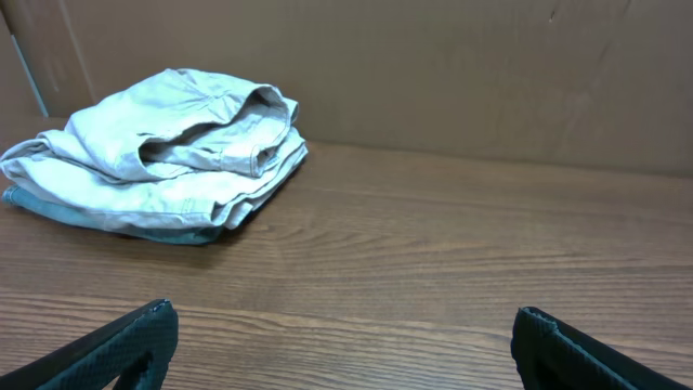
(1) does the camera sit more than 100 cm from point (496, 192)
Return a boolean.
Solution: False
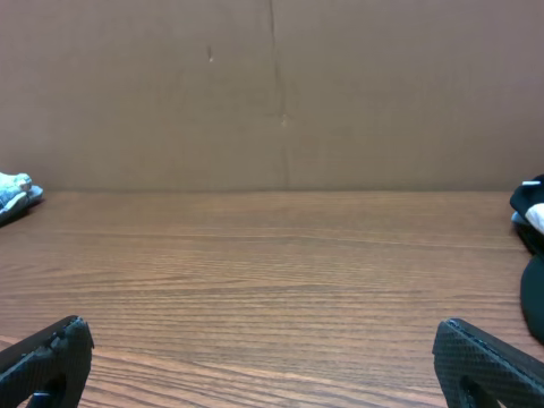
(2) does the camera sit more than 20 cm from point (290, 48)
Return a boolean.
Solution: True
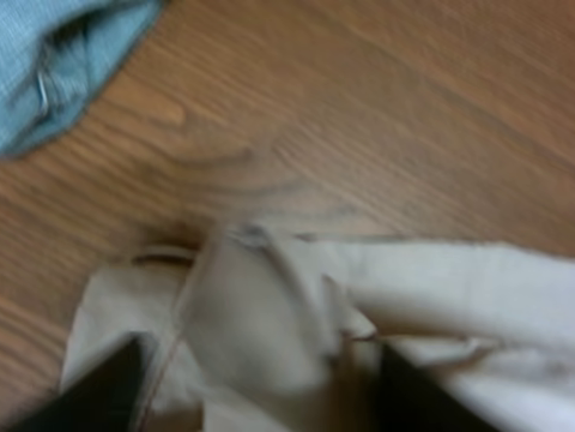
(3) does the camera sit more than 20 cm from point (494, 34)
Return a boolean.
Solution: True
